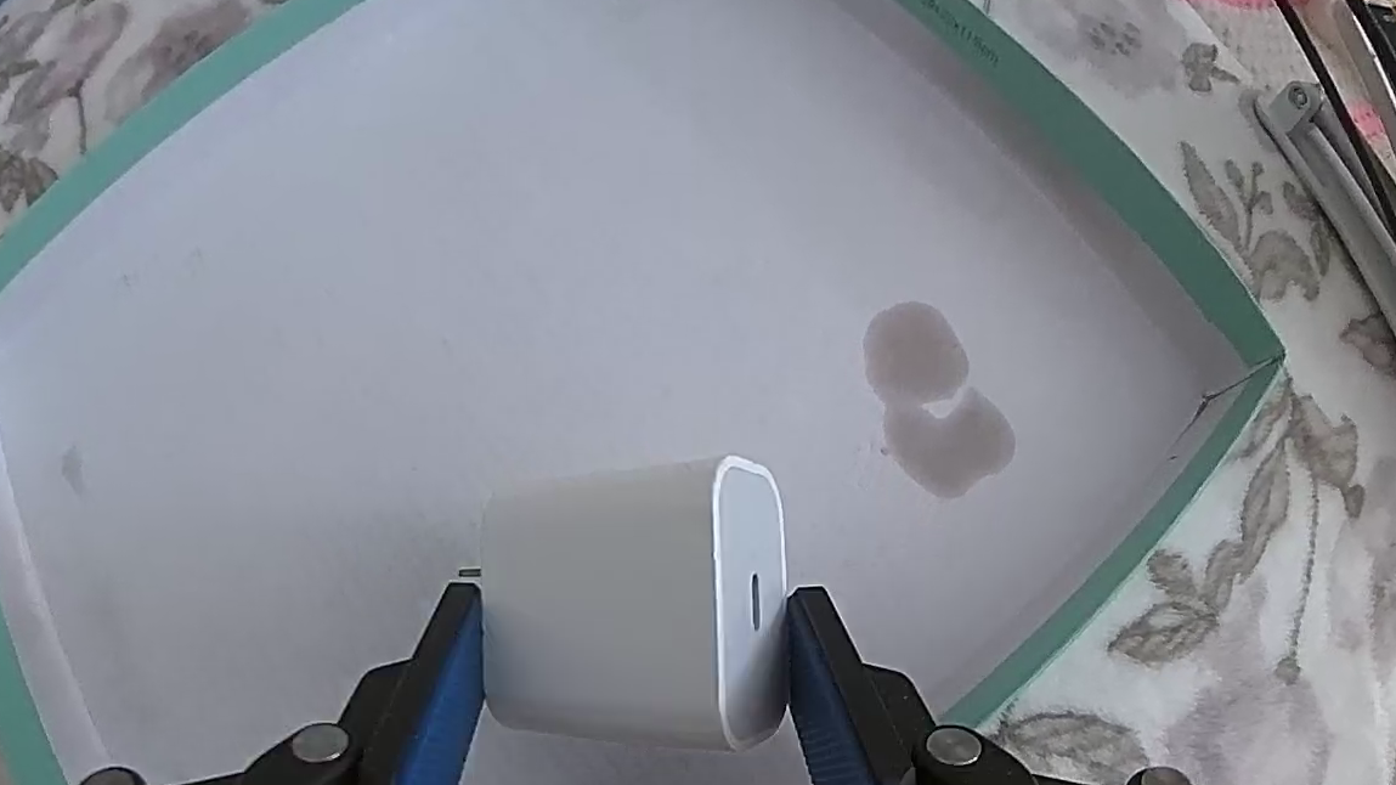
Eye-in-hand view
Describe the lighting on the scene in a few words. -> Soft, fairly dim indoor light
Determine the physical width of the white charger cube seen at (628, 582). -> 5 centimetres.
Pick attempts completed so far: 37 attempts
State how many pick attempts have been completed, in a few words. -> 37 attempts
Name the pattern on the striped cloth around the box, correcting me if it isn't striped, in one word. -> Floral
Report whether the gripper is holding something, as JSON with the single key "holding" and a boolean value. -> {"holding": true}
